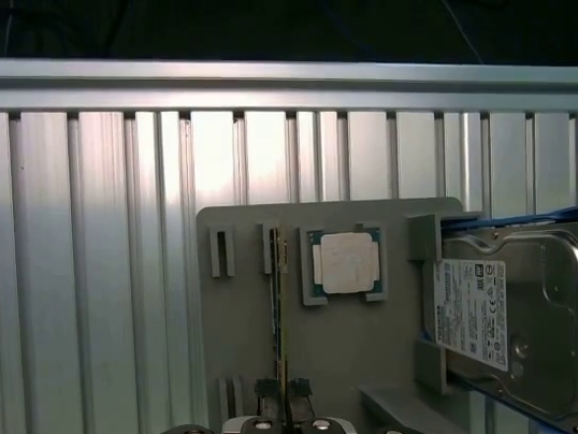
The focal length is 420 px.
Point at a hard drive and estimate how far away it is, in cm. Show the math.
Pixel: (509, 300)
Edge pixels: (509, 227), (512, 406)
Size in the image = √((512 − 509)² + (406 − 227)²) = 179 px
Physical size ≈ 9.9 cm
Depth = focal length × physical size ÷ size in the image = 420 × 9.9 ÷ 179 = 23.2 cm
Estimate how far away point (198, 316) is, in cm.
31.3
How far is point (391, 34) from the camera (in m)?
1.21
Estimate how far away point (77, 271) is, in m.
0.30
